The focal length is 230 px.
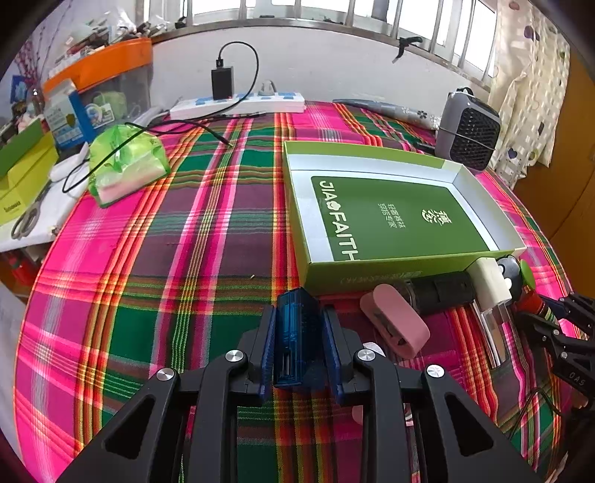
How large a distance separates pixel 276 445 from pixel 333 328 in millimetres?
73

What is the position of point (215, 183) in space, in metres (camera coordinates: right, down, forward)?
(-0.079, -0.068, 0.209)

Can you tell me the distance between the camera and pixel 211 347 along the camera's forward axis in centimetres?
11.9

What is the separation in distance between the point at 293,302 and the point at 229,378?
0.053 m

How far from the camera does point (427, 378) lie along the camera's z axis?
58 millimetres

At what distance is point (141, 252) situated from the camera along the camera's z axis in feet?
0.506

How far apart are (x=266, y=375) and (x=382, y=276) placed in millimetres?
92

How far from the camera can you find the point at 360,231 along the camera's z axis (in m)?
0.181

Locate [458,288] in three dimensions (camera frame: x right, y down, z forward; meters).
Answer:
(0.115, 0.025, 0.131)

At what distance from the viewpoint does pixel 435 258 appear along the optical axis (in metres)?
0.125

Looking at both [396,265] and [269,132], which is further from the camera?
[269,132]

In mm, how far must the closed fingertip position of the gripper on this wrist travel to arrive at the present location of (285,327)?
28

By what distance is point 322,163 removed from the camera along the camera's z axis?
0.744ft

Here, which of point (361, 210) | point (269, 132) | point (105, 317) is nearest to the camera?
point (105, 317)

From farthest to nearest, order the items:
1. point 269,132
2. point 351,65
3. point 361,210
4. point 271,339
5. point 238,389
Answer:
1. point 351,65
2. point 269,132
3. point 361,210
4. point 271,339
5. point 238,389

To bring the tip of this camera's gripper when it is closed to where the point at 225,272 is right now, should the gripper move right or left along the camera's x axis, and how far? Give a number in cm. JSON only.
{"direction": "left", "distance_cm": 4.8}

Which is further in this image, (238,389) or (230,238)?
(230,238)

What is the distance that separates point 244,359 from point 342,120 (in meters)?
0.415

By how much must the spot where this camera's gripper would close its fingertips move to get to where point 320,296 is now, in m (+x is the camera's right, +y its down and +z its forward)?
(0.015, -0.007, 0.013)

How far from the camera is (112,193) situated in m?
0.175

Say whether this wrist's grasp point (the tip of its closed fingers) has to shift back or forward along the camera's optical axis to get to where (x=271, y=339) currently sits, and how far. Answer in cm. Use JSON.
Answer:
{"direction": "back", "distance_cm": 4.2}

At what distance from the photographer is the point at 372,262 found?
119 mm

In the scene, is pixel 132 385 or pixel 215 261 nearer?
pixel 132 385

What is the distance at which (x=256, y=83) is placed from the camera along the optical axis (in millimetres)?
480

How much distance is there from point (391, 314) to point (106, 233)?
0.245 metres

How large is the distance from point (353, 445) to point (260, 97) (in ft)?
1.598

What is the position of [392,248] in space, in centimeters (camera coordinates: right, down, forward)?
(7.7, -0.3, 17.2)
